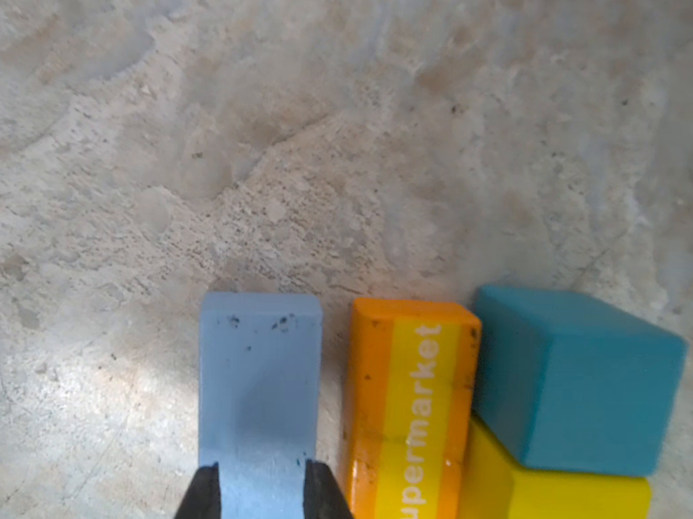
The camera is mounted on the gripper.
depth from camera for the surface at column 304, row 236
In centimetres, please. Answer: 11.6
depth from camera for the surface at column 357, row 263
In centimetres, please. Answer: 12.0
depth from camera for the surface at column 418, row 318
In centimetres, please. Answer: 11.2
depth from camera for the surface at column 150, row 250
In centimetres, please. Answer: 10.9
